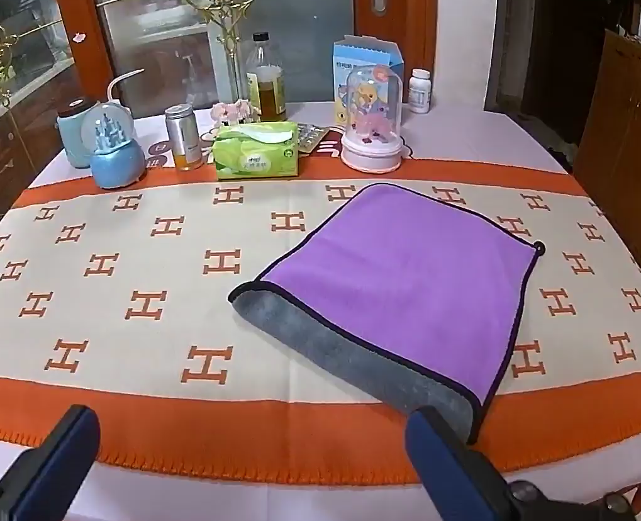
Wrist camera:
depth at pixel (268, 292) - 41 centimetres
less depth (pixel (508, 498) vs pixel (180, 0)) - pixel (508, 498)
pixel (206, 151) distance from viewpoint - 70 centimetres
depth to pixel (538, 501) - 7 centimetres
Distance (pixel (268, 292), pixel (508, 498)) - 36 centimetres
